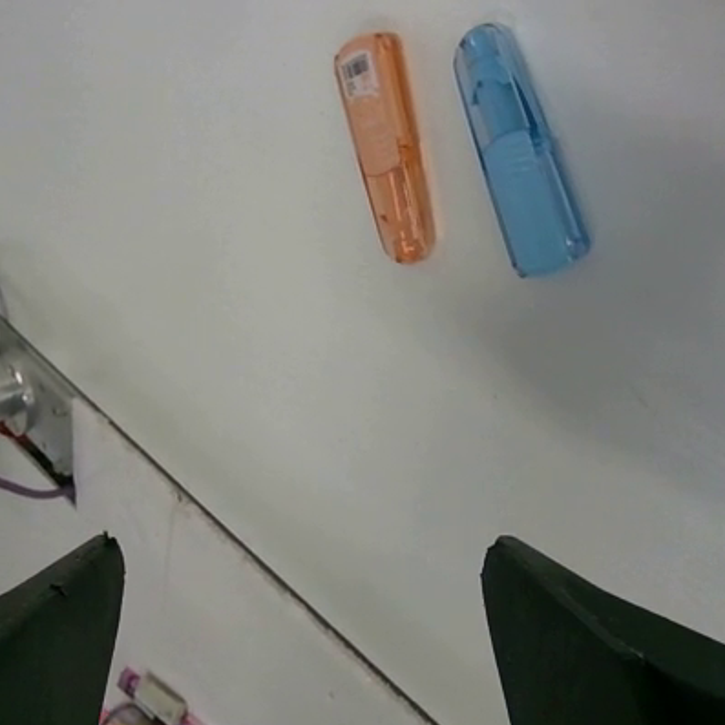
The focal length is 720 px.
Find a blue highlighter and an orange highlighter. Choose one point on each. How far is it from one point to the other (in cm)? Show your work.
Blue highlighter: at (532, 196), depth ~ 24.0 cm
Orange highlighter: at (369, 64), depth ~ 26.3 cm
Offset in the image plane ~ 7.7 cm
Depth offset = 26.3 - 24.0 = 2.3 cm
Total distance = sqrt(offset in the image plane**2 + depth offset**2) = sqrt(7.7**2 + 2.3**2) = 8.0 cm
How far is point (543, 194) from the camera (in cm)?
23.8
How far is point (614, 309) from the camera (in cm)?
24.7
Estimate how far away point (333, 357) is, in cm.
34.9
